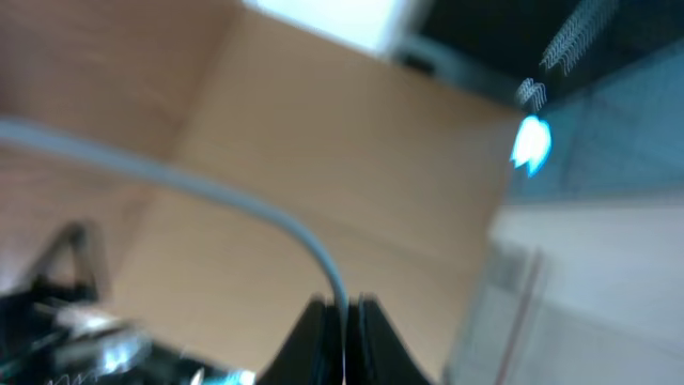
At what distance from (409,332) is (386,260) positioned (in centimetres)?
17.4

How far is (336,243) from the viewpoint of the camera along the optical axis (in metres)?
0.815

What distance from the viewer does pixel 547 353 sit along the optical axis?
250.7 cm

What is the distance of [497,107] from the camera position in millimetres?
866

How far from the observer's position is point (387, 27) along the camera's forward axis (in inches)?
29.51

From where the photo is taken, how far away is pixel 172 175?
2.650 feet

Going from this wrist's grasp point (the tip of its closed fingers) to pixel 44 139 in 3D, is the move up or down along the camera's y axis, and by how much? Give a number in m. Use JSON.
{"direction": "up", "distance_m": 0.103}

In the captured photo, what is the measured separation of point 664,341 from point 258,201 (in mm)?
2271

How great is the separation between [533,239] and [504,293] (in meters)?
1.015

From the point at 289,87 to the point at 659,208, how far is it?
48.01 inches

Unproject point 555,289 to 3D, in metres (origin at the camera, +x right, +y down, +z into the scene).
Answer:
(1.570, 0.718, 2.568)

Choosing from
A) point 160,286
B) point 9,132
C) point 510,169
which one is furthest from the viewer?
point 510,169

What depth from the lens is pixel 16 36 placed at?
36.3 cm

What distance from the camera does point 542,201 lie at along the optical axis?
158.0 cm

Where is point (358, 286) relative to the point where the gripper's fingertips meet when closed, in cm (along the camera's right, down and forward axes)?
(3.3, 18.3, 71.4)

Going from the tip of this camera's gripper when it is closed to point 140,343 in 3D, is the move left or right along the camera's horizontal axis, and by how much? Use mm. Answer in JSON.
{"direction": "left", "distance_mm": 175}

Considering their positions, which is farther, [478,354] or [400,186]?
[478,354]

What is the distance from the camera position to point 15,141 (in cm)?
40.9

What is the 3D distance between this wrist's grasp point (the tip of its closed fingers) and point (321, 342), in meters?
0.024

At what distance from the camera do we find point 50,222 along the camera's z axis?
0.515 m

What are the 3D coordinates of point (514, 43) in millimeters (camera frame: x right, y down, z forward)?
(372, -328, 755)

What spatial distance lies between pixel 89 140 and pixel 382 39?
61.3cm

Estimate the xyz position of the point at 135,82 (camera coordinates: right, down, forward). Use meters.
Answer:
(-0.348, -0.183, 0.572)

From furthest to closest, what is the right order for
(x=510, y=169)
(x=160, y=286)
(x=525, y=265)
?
(x=525, y=265)
(x=510, y=169)
(x=160, y=286)

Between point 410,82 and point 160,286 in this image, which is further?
point 410,82

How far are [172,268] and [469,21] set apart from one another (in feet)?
2.791
